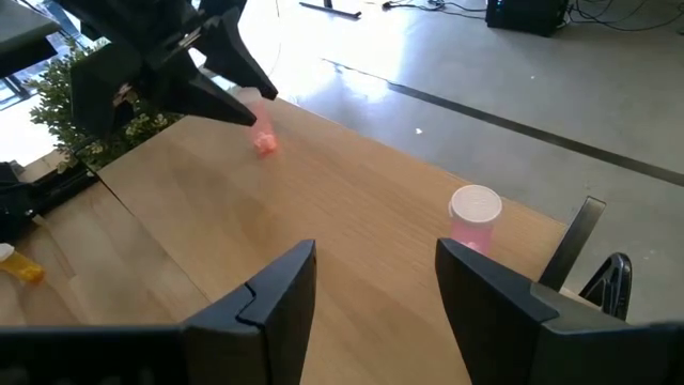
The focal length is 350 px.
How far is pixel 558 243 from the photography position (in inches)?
9.20

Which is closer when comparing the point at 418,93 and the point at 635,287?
the point at 635,287

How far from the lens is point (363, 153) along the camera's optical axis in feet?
1.048

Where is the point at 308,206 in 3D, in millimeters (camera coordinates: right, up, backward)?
(-33, -12, -286)

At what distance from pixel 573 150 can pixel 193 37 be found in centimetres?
173.6

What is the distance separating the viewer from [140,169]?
0.355 metres

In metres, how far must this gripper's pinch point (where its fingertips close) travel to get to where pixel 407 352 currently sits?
0.120

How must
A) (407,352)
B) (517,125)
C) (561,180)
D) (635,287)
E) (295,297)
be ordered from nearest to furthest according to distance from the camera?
(295,297) < (407,352) < (635,287) < (561,180) < (517,125)

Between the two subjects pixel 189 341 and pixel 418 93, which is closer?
pixel 189 341

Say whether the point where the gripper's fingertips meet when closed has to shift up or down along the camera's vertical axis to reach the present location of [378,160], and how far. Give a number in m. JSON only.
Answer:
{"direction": "up", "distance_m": 0.047}

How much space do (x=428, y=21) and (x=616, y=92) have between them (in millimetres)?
1420

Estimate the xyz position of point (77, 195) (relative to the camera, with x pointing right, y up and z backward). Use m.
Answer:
(-0.460, -0.004, -0.582)

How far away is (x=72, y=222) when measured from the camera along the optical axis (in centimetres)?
53.7

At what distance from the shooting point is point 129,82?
252 millimetres

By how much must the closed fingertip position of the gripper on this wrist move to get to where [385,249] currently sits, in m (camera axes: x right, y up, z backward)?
(0.016, -0.022, -0.139)

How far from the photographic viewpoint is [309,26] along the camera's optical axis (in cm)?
293.9

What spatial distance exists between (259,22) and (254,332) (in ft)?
11.566

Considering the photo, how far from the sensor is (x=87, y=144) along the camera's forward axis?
0.417 metres

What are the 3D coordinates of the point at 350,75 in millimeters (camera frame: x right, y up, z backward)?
(11, 783, -2309)

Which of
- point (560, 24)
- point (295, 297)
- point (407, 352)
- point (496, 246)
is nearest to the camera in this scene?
point (295, 297)

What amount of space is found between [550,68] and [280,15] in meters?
2.350

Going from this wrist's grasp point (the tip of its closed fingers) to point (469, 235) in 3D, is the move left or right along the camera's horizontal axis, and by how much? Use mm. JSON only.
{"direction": "right", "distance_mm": 58}

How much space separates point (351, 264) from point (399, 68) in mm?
2223

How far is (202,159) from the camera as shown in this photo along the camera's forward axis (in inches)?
13.77

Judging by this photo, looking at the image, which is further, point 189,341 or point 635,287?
point 635,287

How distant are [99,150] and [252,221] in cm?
27.2

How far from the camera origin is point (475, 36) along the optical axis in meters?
2.404
